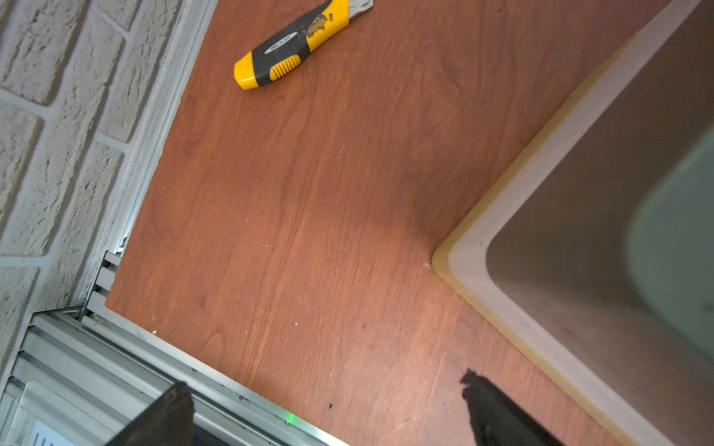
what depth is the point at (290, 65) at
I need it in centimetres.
28.9 centimetres

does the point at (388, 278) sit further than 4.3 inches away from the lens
yes

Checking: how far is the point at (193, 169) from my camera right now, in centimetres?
30.3 centimetres

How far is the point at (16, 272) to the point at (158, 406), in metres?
0.354 metres

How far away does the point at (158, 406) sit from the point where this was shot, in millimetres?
74 millimetres

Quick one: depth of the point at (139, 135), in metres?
0.349 metres

